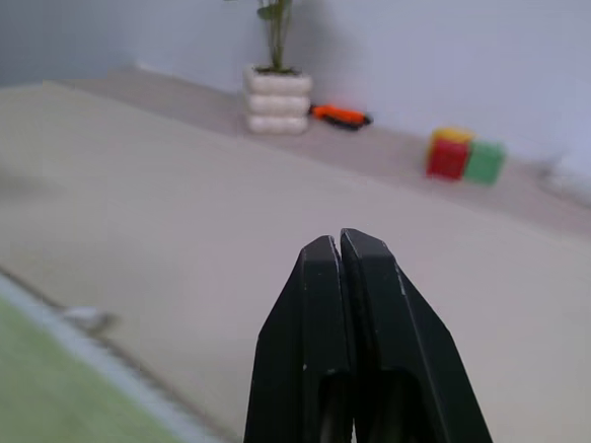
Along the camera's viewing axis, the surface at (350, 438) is 6.4 centimetres out.
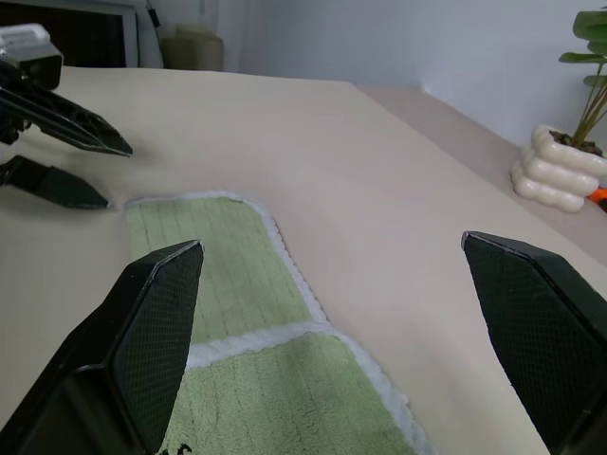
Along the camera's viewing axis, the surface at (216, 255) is 28.4 centimetres out.
